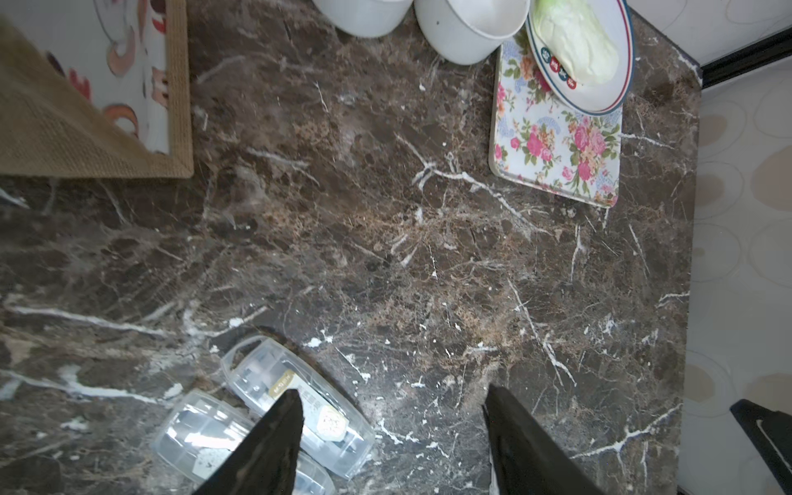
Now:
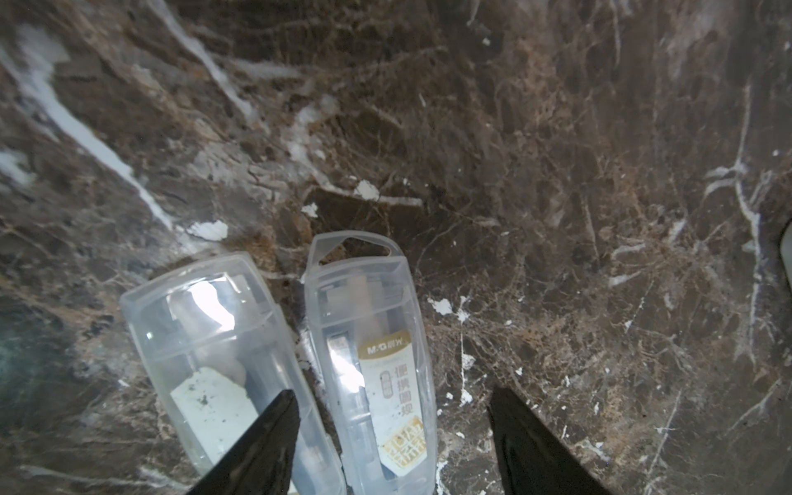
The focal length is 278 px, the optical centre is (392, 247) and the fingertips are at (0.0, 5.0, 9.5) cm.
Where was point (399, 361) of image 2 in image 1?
[295, 385]
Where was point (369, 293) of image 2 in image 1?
[261, 365]
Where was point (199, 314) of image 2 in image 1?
[187, 429]
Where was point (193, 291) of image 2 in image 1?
[179, 420]
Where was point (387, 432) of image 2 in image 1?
[316, 422]
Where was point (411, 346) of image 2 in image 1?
[296, 374]
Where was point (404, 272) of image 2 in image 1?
[272, 345]
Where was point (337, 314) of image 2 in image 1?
[250, 386]
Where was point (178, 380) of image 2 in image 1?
[192, 463]
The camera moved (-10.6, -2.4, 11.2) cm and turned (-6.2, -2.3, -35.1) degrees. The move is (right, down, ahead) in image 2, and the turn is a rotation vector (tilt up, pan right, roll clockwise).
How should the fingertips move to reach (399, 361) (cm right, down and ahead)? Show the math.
In image 1: (295, 385)
Lens distortion: small
With the camera's turn undone = (295, 385) rotated by (6.2, 2.3, 35.1) degrees = (260, 277)
Disparity in x = 260 - 399 = -139 px
Pixels from centre = 260 - 392 = -132 px
Depth = (focal length · move right - pixels from centre · move ahead) / disparity = (278 · (-10.6) - (-132) · 11.2) / (-139) = (-2946.8 - (-1478.4)) / (-139) = -1468.4 / (-139) = 10.6 cm
Right of the camera ≈ 0.3 cm
Down from the camera ≈ 4.1 cm
From the fingertips = (right, down, depth) - fingertips = (0.3, 4.1, 10.6) - (0.0, 5.0, 9.5) = (0.3, -0.9, 1.1) cm
Between the fingers? maybe
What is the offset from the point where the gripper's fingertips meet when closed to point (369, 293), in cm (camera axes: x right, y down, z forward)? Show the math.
In image 1: (261, 365)
Lens distortion: small
With the camera's turn undone = (261, 365) rotated by (6.2, 2.3, 35.1) degrees = (243, 243)
Disparity in x = 243 - 369 = -126 px
Pixels from centre = 243 - 392 = -149 px
Depth = (focal length · move right - pixels from centre · move ahead) / disparity = (278 · (-10.6) - (-149) · 11.2) / (-126) = (-2946.8 - (-1668.8)) / (-126) = -1278 / (-126) = 10.1 cm
Right of the camera = (x - centre x) · depth / focal length = (369 - 392) · 10.1 / 278 = -0.8 cm
Down from the camera = (y - centre y) · depth / focal length = (293 - 247) · 10.1 / 278 = 1.7 cm
From the fingertips = (right, down, depth) - fingertips = (-0.8, 1.7, 10.1) - (0.0, 5.0, 9.5) = (-0.8, -3.3, 0.6) cm
Between the fingers? no
